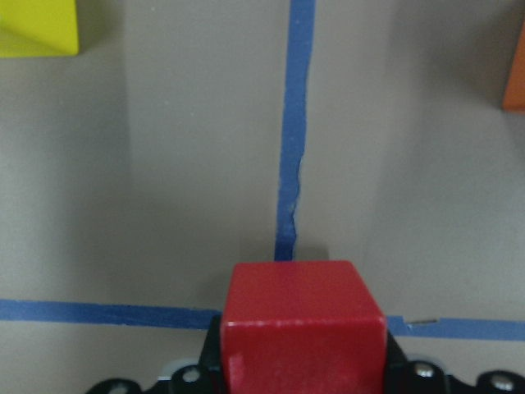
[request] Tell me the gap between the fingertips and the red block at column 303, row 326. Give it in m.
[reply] 0.048
